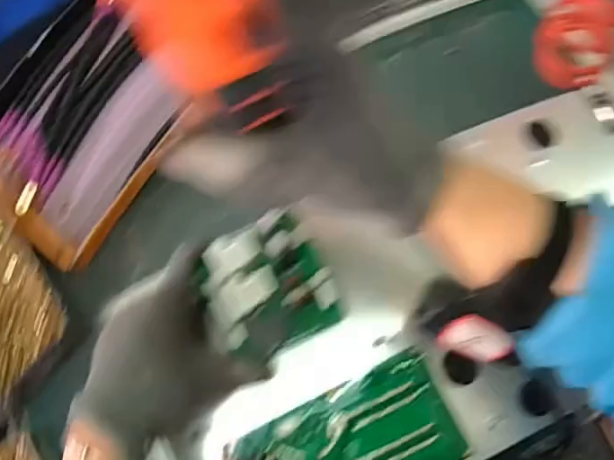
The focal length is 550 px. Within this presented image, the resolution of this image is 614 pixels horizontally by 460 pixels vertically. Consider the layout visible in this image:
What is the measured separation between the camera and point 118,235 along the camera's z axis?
0.60 meters

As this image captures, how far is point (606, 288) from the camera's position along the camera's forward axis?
23.4 centimetres

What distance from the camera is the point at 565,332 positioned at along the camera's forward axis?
242mm

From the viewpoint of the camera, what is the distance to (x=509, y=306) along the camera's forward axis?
26.4 cm

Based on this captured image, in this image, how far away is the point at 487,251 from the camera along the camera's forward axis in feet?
0.83

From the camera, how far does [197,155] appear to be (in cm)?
21.7

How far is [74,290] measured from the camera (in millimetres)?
587

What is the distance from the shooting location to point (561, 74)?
538mm

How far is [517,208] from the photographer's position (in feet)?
0.84
